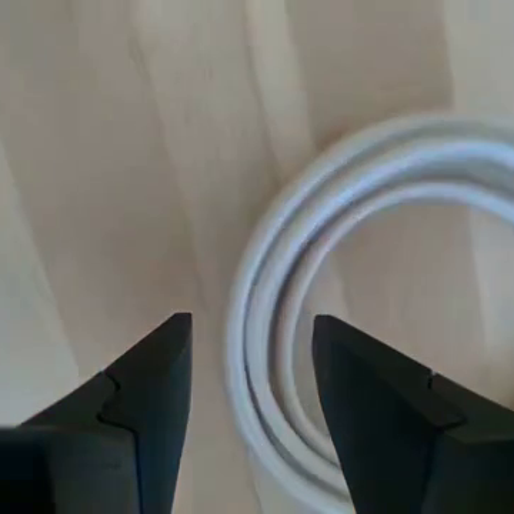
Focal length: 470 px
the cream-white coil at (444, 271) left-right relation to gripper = right
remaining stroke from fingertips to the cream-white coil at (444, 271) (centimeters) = 5.4
